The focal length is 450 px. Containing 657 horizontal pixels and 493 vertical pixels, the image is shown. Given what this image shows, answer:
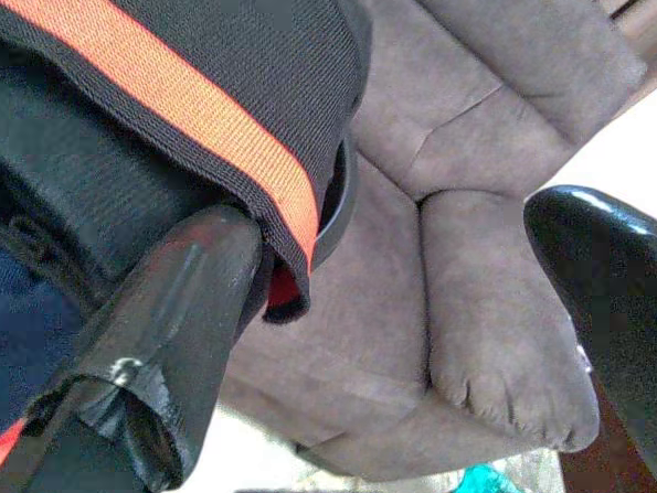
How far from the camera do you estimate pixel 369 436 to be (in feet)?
2.608

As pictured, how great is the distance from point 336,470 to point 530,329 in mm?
519

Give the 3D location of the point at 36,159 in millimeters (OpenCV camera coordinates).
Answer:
(-52, -16, 79)

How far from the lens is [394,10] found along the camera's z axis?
2.803 feet

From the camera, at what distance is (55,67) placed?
8.6cm

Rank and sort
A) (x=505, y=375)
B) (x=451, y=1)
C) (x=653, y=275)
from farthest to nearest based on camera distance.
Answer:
(x=451, y=1), (x=505, y=375), (x=653, y=275)

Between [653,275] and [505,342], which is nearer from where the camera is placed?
[653,275]

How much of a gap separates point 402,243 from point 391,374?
26.8 centimetres

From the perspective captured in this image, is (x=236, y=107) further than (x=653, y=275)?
Yes

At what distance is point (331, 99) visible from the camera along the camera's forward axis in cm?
13.6

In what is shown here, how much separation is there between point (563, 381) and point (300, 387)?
402 mm

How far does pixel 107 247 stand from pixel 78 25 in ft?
0.166

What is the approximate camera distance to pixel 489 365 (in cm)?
66.6

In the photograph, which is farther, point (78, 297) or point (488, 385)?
point (488, 385)

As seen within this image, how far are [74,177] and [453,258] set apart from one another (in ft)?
2.638

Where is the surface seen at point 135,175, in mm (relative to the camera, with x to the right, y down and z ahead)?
(-37, -14, 86)

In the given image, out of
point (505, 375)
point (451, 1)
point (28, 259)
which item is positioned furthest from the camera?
point (451, 1)

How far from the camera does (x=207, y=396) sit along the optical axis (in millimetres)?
69

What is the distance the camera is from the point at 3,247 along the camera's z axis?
0.098 meters

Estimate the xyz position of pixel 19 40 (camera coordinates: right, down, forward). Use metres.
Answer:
(-0.061, -0.041, 0.088)

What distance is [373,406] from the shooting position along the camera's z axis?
2.293ft

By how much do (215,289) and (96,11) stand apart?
0.235 feet

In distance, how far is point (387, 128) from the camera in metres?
0.918
